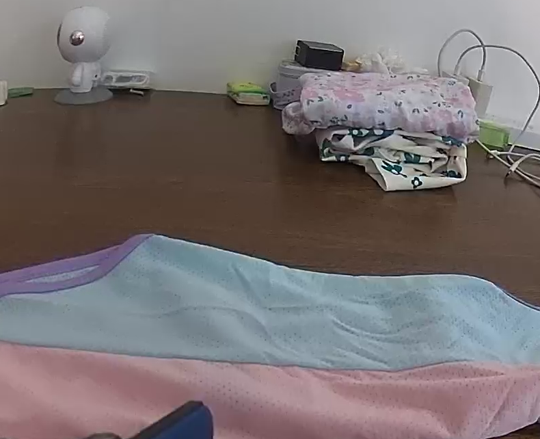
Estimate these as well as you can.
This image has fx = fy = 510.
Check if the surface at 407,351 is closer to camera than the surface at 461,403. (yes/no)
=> no
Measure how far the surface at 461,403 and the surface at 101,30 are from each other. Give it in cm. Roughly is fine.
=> about 63 centimeters
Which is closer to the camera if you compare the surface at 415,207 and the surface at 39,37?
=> the surface at 415,207
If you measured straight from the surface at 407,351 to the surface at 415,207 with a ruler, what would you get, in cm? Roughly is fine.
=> about 23 centimeters
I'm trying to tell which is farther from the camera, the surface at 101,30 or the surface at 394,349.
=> the surface at 101,30
